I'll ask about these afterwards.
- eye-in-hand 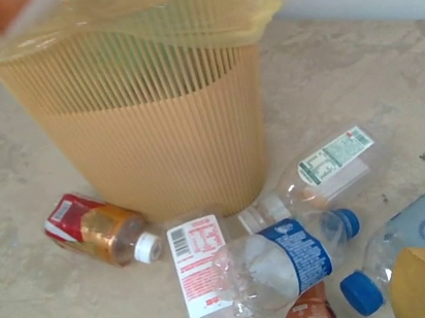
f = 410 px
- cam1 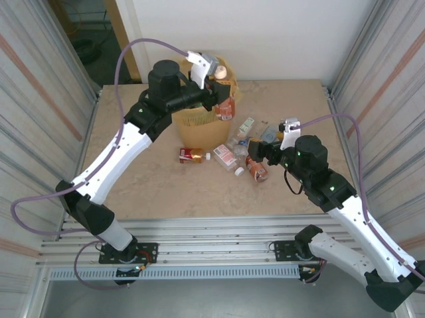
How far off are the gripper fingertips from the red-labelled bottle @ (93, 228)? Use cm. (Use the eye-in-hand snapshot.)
35.2 cm
